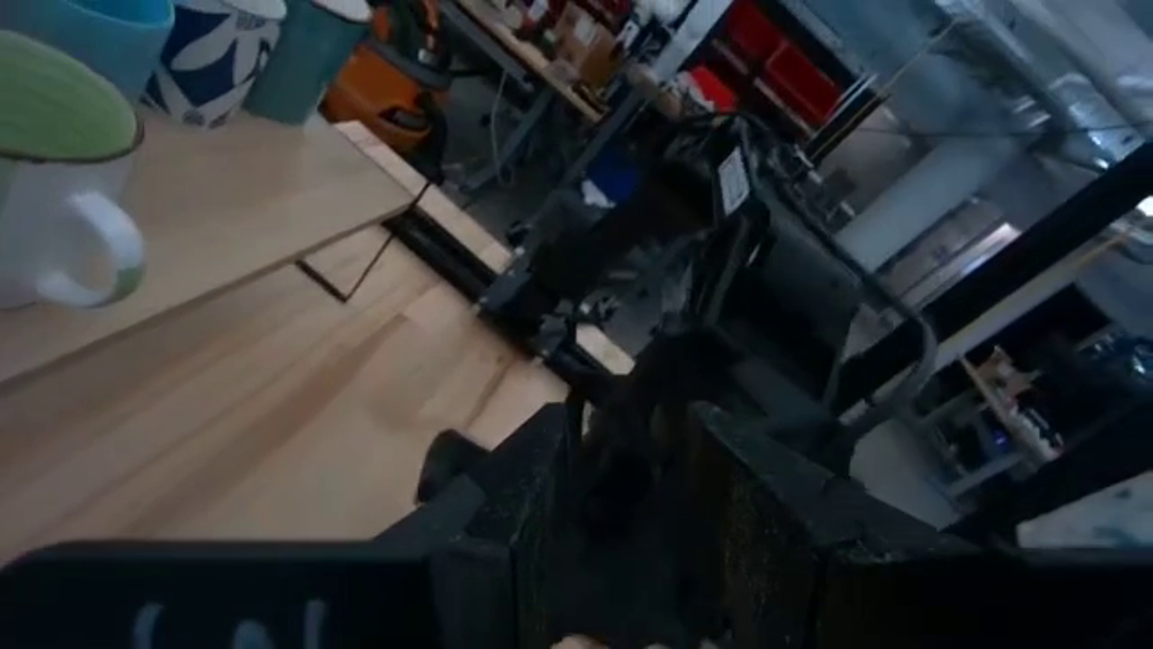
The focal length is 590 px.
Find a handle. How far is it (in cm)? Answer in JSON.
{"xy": [94, 210], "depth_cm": 23.7}
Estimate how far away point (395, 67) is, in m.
2.379
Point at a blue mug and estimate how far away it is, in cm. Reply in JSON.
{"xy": [110, 33], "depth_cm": 31.4}
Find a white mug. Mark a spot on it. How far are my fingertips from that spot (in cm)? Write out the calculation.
Where the fingertips would meet: at (634, 432), depth ≈ 11.0 cm
White mug: at (69, 123), depth ≈ 26.1 cm
Forward = object depth - fingertip depth = 26.1 - 11.0 = 15.1 cm
Right of the fingertips ≈ -24.1 cm
Down from the fingertips ≈ -11.2 cm
Straight-line distance = √(forward² + right² + down²) = √(15.1² + (-24.1)² + (-11.2)²) = 30.6 cm
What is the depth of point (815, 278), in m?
0.268
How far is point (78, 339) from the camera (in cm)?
28.3
